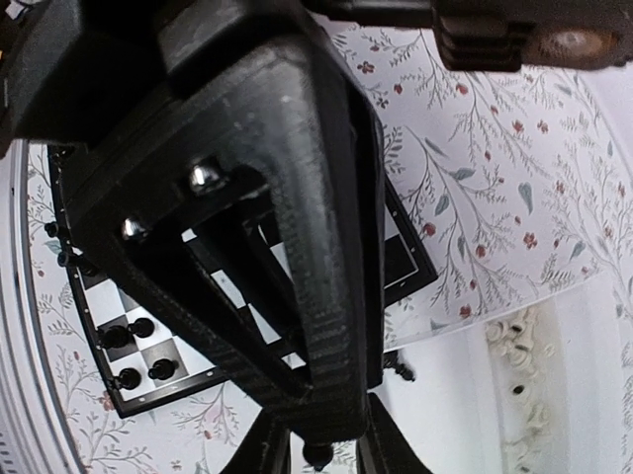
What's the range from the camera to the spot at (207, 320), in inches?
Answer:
approximately 2.6 inches
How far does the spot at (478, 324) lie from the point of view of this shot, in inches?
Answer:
approximately 10.2 inches
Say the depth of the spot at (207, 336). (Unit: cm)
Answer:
approximately 6.6 centimeters
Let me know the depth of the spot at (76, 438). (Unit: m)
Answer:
approximately 0.215 meters
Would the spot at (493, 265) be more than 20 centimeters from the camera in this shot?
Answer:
yes
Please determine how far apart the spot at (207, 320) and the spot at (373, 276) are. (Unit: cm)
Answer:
approximately 4.3 centimeters
